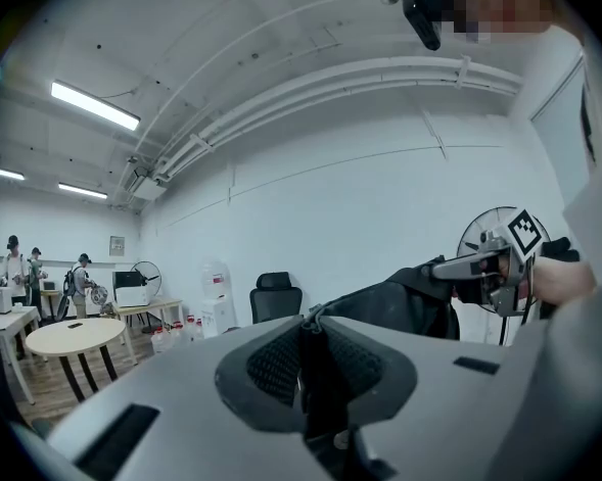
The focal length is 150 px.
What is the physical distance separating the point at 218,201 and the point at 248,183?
598mm

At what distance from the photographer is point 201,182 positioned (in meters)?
2.297

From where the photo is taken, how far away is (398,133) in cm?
116.9

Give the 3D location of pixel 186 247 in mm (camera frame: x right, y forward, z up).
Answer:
(-1970, 2340, -128)

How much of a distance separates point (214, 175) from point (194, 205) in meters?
0.634

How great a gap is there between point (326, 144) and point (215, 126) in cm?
126.2

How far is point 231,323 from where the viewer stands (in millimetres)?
1726

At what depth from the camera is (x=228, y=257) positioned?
6.176ft

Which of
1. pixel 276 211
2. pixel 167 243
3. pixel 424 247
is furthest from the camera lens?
pixel 167 243

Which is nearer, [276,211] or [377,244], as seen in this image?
[377,244]

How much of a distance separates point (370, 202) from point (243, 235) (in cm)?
143.0

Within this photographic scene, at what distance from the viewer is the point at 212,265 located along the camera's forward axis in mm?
1705

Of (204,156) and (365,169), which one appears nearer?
(365,169)

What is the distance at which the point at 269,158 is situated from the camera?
1745 millimetres

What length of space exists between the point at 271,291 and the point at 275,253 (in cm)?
38.7

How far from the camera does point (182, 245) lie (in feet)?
7.888

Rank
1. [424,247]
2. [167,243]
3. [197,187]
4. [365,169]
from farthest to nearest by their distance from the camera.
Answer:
1. [167,243]
2. [197,187]
3. [365,169]
4. [424,247]

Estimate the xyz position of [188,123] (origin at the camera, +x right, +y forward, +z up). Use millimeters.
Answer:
(-1641, 1620, 1673)

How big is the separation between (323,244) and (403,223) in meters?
0.726

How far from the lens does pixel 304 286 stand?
1454 mm

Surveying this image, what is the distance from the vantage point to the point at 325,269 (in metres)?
1.381

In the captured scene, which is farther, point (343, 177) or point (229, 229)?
point (229, 229)

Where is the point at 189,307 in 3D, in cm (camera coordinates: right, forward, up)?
(-192.5, 224.1, -116.2)
